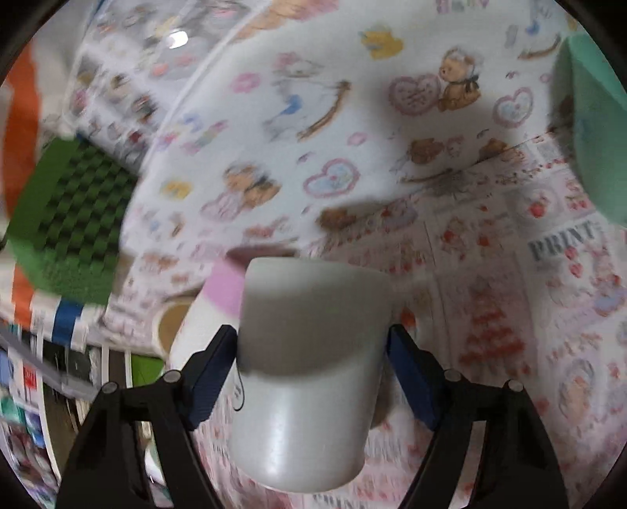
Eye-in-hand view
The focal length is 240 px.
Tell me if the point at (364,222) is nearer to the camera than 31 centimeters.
yes
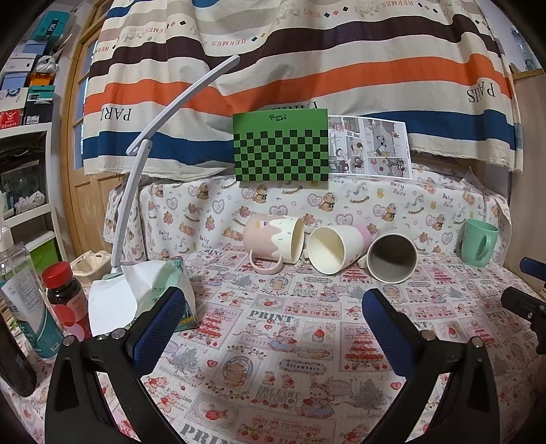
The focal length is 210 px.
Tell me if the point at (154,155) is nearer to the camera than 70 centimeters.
yes
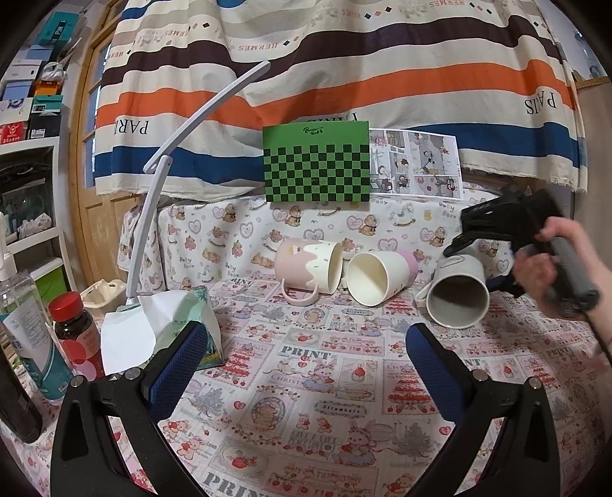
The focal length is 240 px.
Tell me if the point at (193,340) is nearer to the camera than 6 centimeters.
no
